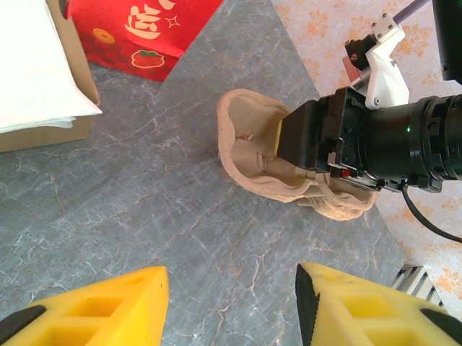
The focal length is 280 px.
Query: How much up-down offset separates the red paper bag at x=138, y=37 from the TCP's approach line in the tool frame in cm? Roughly is fine. Answer in a sentence.
Result: The vertical component of the red paper bag at x=138, y=37's offset from the gripper axis, in the wrist image, is 7 centimeters up.
Query: Give the horizontal offset in the image from the fingertips to the red paper bag at x=138, y=37. (in cm) Roughly is fine. Answer in a sentence.
Result: The sideways correction needed to align the end effector with the red paper bag at x=138, y=37 is 9 centimeters left.
Query: How far to go forward till I'm level with the red paper bag at x=138, y=37 in cm? Roughly is fine. Answer in a sentence.
Result: Depth-wise, along the approach, the red paper bag at x=138, y=37 lies in front of the fingers by 23 centimeters.
